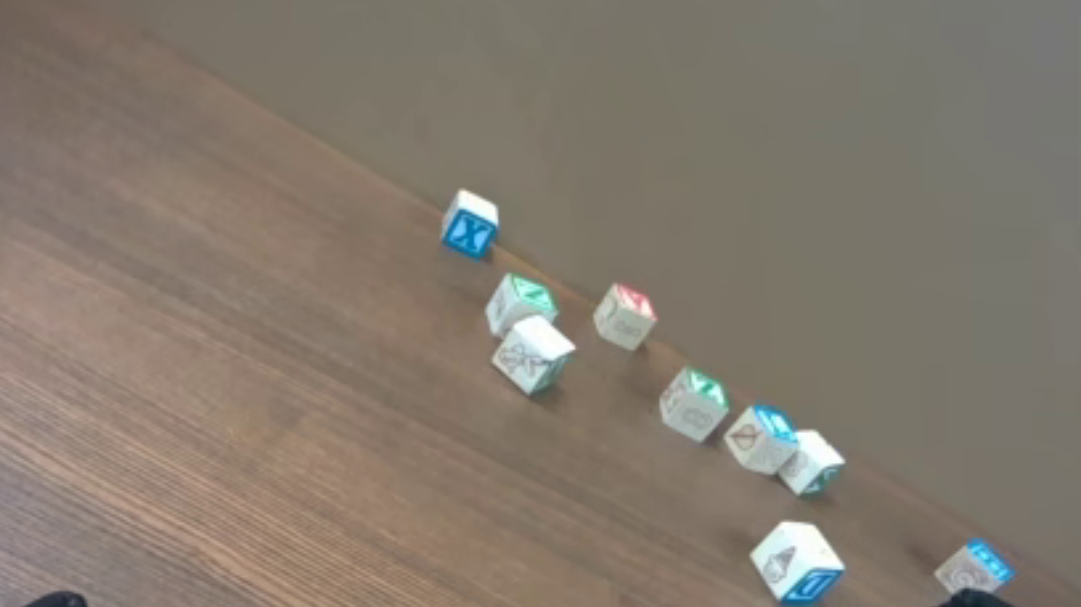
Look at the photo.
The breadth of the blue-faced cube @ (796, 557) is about 0.038 metres.
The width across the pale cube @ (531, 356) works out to 0.035 metres.
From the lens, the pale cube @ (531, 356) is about 0.476 metres away.
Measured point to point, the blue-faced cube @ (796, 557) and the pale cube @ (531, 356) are 0.175 metres apart.
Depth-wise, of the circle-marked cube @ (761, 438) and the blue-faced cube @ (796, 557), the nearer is the blue-faced cube.
